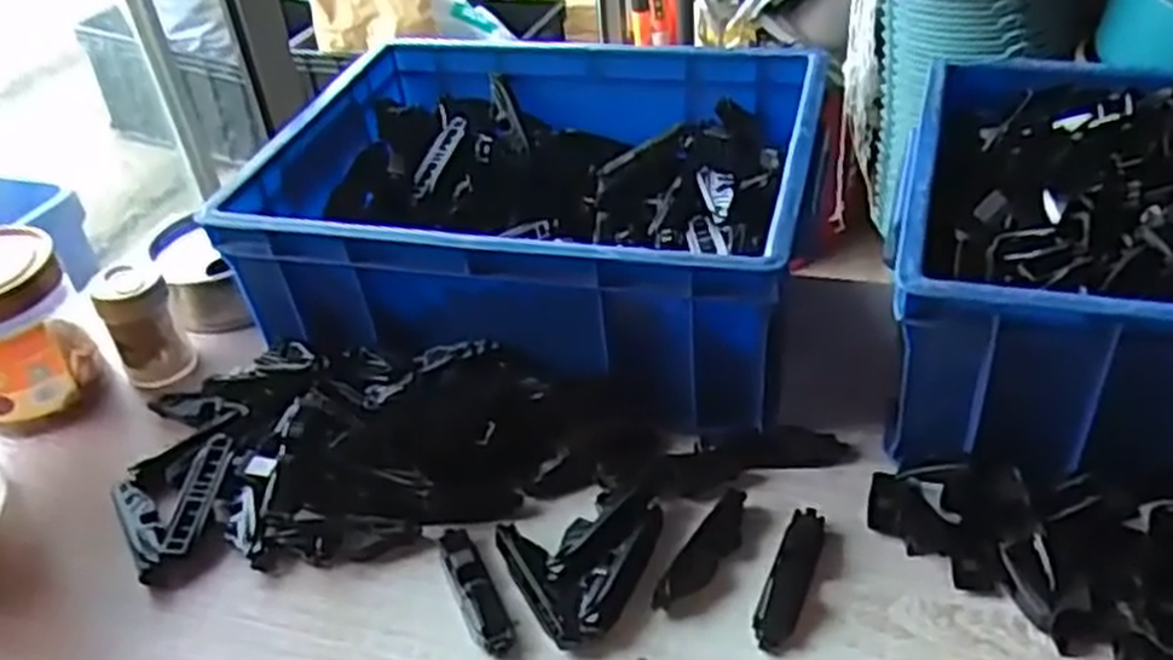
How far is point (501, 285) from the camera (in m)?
0.588
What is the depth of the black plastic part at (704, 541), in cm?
48.6
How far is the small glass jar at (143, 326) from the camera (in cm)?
64.1
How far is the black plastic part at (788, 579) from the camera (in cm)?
47.6
